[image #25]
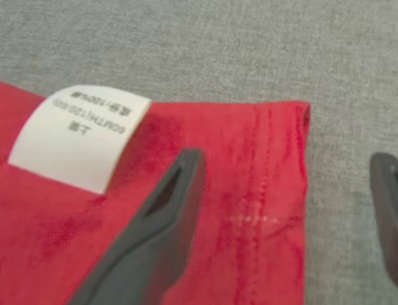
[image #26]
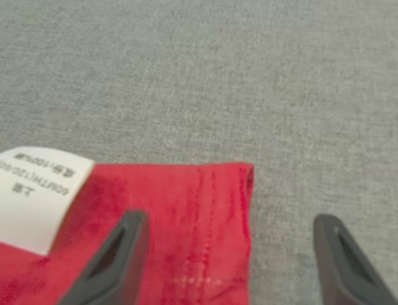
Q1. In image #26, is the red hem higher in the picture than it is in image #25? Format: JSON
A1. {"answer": "no"}

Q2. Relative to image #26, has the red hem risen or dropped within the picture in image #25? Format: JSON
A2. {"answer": "risen"}

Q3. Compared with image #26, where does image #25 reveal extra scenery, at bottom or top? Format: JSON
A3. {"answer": "bottom"}

